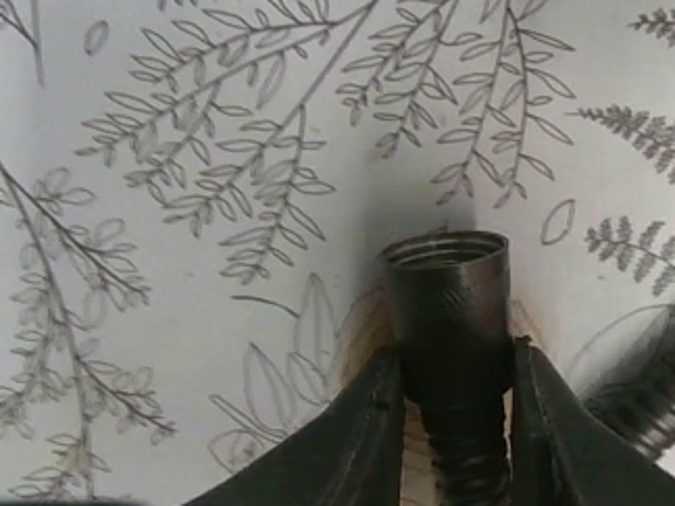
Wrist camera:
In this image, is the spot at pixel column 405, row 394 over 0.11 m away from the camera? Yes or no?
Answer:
Yes
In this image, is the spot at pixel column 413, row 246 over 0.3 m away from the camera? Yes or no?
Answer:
No
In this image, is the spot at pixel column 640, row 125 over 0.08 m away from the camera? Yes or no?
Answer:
Yes
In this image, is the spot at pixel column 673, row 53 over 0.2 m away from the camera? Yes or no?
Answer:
No
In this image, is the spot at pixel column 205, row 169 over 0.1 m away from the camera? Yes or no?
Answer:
Yes
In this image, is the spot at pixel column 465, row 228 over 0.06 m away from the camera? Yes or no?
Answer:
Yes
